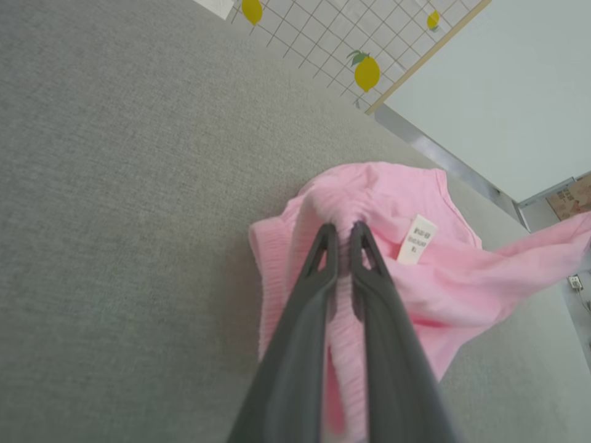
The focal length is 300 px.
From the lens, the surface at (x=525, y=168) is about 1.271 metres away.
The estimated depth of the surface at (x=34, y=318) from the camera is 0.131 metres.
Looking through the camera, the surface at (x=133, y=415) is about 0.135 metres away.
